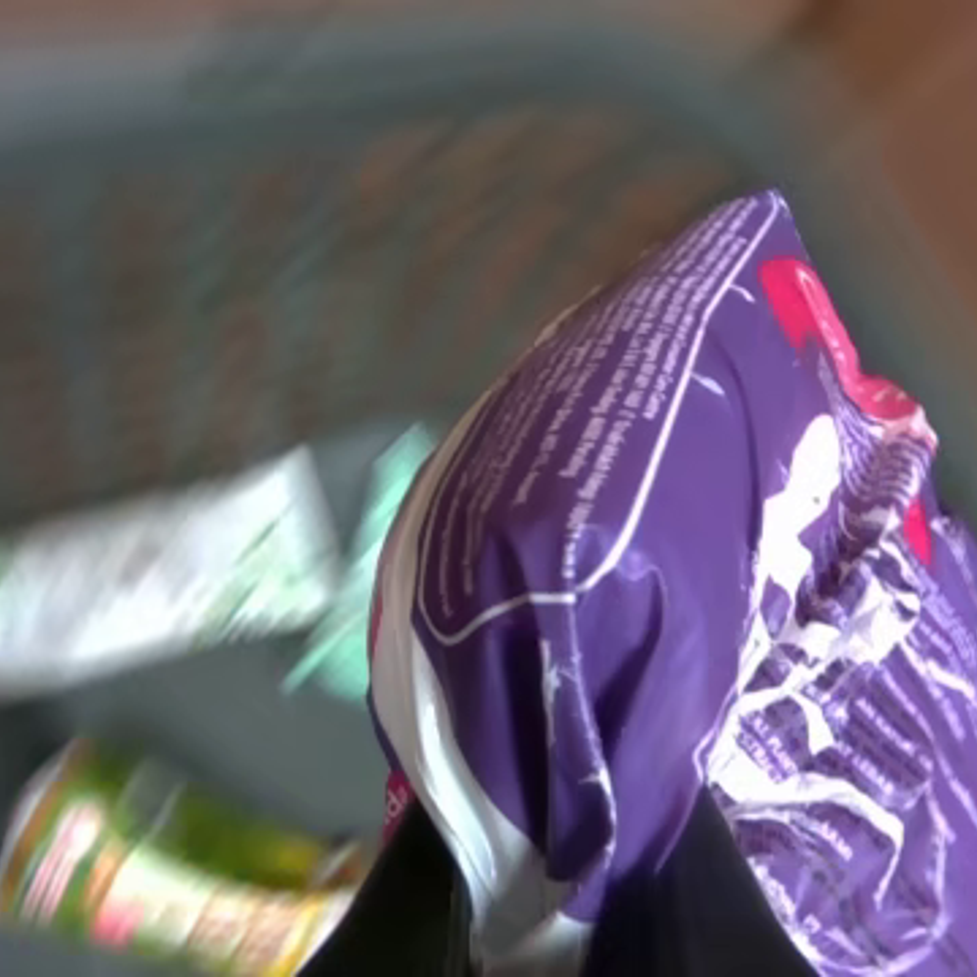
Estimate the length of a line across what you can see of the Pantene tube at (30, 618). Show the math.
Physical size ≈ 6.4 cm
Edges: (9, 535), (48, 688)
Apparent size = sqrt((48 - 9)^2 + (688 - 535)^2) = 158 px
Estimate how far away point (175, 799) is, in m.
0.349
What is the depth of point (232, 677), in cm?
38.7
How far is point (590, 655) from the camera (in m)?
0.070
